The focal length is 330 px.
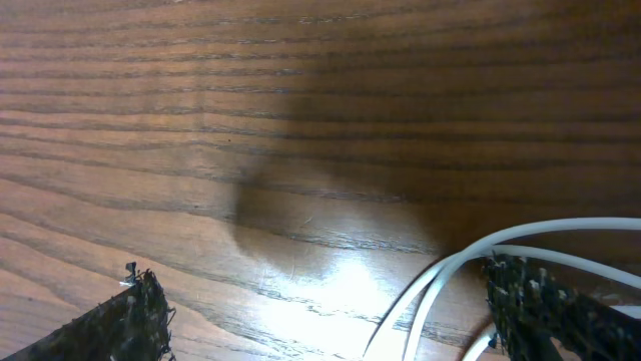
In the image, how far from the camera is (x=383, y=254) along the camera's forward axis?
4.19 inches

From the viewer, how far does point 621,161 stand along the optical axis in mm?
85

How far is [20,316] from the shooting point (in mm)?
164

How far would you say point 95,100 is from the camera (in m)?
0.132

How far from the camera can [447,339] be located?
104mm

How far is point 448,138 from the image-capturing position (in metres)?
0.096

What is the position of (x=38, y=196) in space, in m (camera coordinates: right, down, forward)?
(-0.129, 0.008, 0.149)

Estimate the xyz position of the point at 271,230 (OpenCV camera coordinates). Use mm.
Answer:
(-16, 18, 117)

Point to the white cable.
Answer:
[463, 260]

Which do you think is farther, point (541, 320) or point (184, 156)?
point (184, 156)

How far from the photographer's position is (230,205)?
0.394 ft

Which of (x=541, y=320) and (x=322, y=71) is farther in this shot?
(x=322, y=71)

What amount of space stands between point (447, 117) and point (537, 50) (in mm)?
28

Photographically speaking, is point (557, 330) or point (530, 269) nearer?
point (557, 330)

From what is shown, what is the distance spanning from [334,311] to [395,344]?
0.075ft

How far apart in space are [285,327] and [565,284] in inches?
3.59

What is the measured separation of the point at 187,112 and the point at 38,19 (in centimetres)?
8.1

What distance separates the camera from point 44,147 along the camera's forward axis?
0.471 ft
